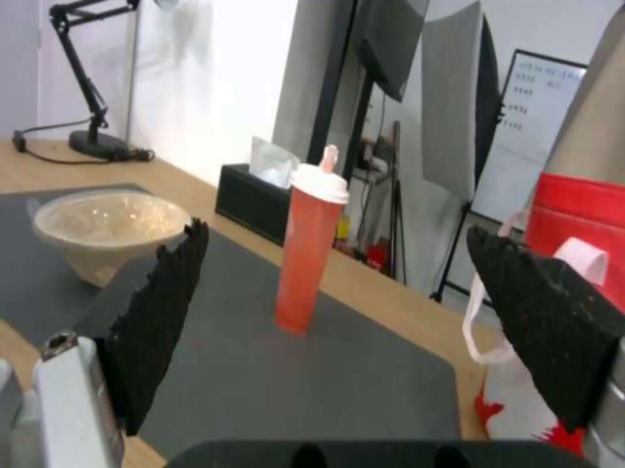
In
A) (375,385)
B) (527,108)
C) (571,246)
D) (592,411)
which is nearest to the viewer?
(592,411)

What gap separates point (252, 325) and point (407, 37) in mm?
1203

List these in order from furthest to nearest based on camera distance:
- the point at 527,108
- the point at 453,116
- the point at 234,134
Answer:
the point at 527,108 > the point at 453,116 > the point at 234,134

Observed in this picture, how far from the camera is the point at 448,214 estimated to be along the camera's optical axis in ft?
8.224

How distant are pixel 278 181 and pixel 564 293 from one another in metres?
0.701

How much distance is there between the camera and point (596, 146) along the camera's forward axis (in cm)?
76.9

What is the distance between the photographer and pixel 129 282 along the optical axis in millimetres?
86

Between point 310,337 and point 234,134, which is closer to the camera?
point 310,337

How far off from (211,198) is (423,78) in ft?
4.635

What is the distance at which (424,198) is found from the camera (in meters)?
2.562

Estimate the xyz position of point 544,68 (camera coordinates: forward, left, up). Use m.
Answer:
(2.028, -1.492, 0.801)

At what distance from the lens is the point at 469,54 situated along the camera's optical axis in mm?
1395

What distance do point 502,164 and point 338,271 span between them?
202.3 cm

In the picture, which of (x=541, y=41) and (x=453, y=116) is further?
(x=541, y=41)

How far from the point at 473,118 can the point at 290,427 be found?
4.697 ft

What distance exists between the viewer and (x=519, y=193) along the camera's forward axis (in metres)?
2.190

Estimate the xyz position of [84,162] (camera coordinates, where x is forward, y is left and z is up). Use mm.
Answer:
(746, 546, 127)

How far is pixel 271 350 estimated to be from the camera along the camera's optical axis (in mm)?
436

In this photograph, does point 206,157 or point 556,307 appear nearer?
point 556,307

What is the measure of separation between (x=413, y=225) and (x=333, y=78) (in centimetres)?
187.6

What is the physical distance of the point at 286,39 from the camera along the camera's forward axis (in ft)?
2.671

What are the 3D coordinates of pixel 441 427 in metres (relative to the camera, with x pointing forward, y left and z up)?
(0.427, -0.173, -0.198)

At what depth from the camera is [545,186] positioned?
0.844 ft
